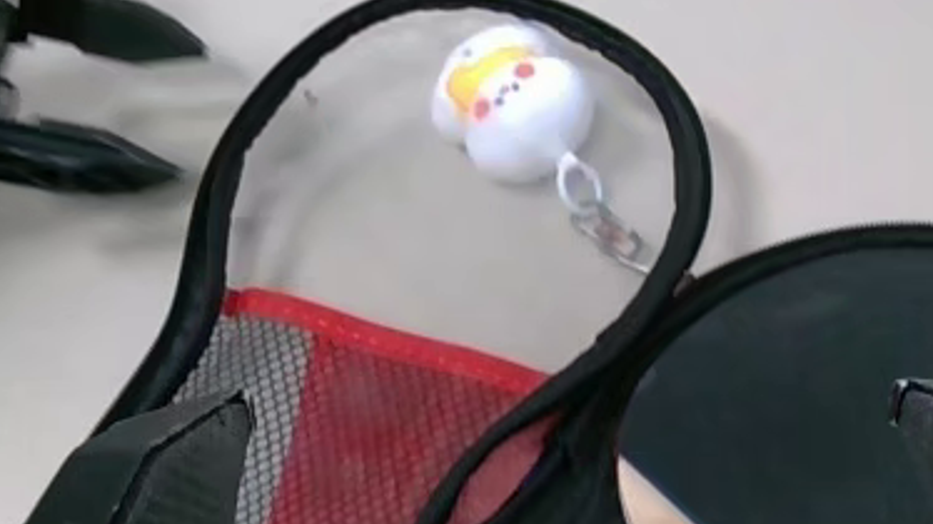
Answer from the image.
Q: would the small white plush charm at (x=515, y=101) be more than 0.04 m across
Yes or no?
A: yes
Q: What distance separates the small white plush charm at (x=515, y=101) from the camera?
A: 36.0 cm
